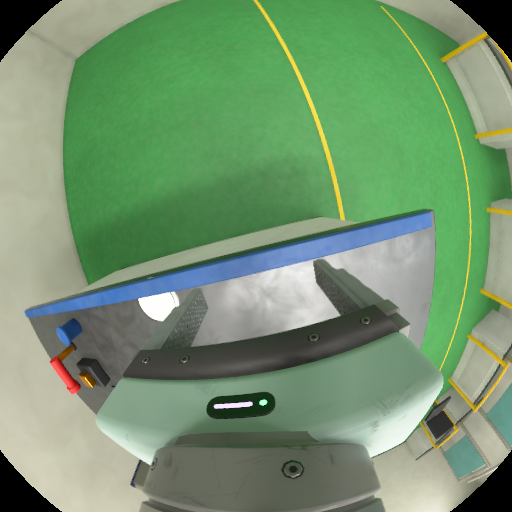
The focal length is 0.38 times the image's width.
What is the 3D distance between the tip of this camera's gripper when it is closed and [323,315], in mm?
249

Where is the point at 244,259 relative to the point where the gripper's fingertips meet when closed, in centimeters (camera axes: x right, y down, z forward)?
(-2.2, -2.3, 14.1)

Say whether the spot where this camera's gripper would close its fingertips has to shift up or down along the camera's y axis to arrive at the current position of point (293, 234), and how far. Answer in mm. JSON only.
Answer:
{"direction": "up", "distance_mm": 109}

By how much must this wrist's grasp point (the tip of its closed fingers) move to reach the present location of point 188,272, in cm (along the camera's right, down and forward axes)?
(-12.3, 0.0, 14.7)

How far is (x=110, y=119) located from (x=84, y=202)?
2.347 ft

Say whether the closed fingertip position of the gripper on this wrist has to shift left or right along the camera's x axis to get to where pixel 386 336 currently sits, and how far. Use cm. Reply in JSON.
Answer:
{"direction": "right", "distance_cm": 4.0}

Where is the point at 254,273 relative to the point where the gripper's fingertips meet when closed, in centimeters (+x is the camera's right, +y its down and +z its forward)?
(-0.5, 0.1, 14.8)

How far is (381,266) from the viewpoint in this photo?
345mm

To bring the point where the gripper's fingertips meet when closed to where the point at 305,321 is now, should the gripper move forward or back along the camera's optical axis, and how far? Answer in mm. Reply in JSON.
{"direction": "forward", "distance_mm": 189}

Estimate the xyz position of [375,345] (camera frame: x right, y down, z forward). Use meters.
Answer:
(0.037, 0.028, 0.047)

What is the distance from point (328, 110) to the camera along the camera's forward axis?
979mm

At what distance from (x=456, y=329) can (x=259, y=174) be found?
120.13 inches

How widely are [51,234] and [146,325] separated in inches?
60.66

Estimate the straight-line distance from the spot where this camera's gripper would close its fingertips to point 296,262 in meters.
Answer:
0.158

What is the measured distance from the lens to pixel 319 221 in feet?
2.935

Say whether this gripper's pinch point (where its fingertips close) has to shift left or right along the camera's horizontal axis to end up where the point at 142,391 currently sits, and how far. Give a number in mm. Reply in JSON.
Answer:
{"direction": "left", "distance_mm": 42}

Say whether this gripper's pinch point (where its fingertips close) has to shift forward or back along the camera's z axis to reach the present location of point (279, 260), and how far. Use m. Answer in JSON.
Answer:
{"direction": "forward", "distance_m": 0.141}

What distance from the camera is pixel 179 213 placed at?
1.152 metres

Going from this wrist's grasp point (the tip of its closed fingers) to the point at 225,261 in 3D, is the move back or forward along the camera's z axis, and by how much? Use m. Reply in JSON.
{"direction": "forward", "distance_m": 0.143}

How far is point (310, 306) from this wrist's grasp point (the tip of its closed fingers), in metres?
0.221
